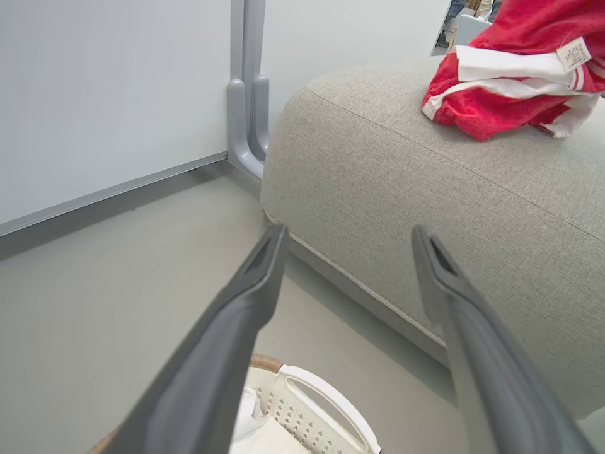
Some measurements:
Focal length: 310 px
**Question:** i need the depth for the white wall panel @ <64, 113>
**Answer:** 448 mm

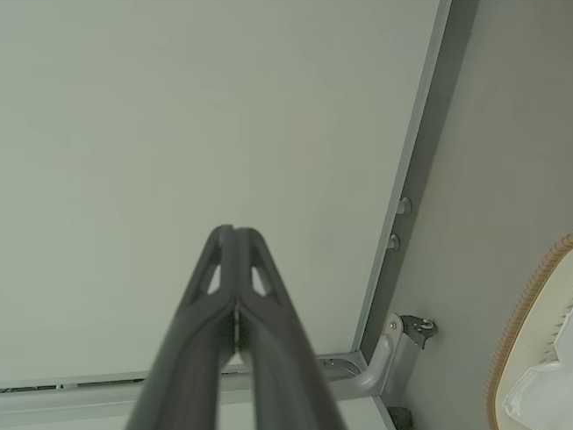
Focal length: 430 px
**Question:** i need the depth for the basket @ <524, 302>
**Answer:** 452 mm

